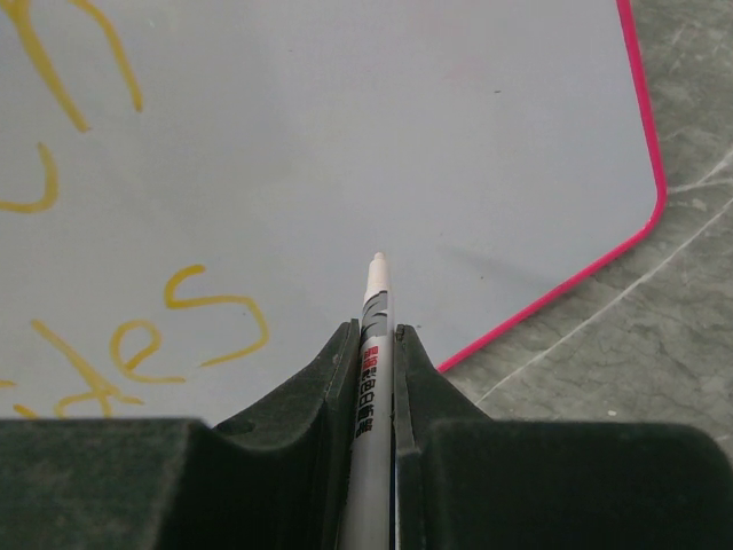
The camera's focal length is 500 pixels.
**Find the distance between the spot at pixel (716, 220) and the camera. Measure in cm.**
Approximately 28.3cm.

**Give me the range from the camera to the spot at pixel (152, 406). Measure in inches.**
Approximately 9.8in.

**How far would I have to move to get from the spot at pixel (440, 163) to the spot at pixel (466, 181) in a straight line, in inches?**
Approximately 0.7in.

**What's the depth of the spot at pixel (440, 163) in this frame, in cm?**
Approximately 23.0cm.

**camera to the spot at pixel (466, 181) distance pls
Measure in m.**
Approximately 0.237m.

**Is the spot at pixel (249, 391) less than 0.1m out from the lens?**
No.

